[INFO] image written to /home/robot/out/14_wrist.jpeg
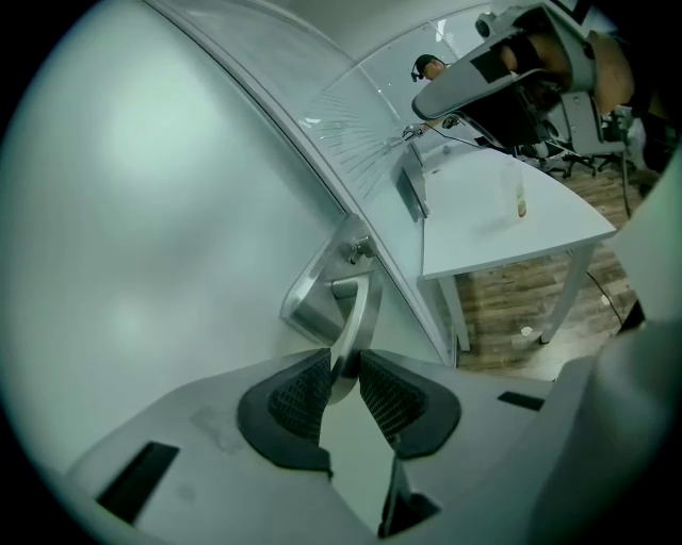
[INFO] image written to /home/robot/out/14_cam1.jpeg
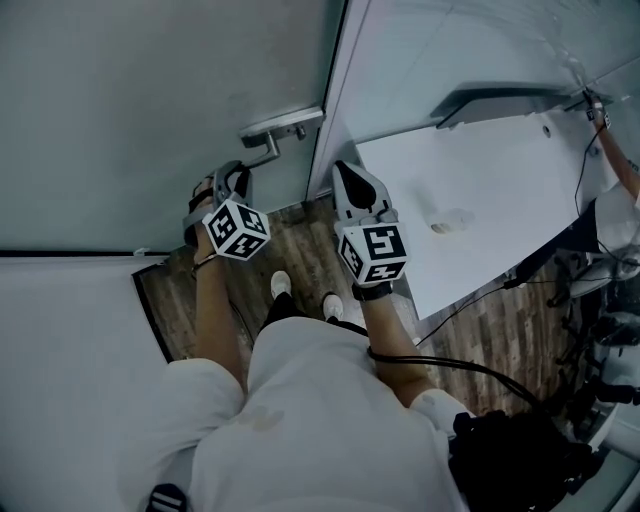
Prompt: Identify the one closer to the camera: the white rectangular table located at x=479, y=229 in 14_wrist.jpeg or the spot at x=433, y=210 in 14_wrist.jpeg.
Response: white rectangular table located at x=479, y=229 in 14_wrist.jpeg

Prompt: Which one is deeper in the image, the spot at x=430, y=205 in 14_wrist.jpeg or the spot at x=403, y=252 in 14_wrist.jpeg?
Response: spot at x=430, y=205 in 14_wrist.jpeg

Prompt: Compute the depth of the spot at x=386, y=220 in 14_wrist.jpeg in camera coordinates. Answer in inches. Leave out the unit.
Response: 17.7

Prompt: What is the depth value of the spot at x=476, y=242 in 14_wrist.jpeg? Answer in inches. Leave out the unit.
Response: 17.5

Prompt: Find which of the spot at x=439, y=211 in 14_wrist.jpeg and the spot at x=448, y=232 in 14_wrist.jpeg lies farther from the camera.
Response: spot at x=439, y=211 in 14_wrist.jpeg

